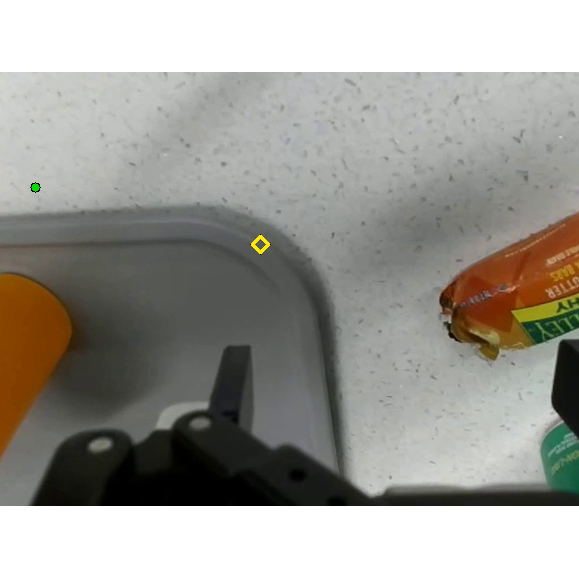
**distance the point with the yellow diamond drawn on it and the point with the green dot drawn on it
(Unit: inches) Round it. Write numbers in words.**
Five inches.

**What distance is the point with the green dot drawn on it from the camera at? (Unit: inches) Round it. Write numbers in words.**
Eleven inches.

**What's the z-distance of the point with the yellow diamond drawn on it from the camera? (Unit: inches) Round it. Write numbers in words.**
Ten inches.

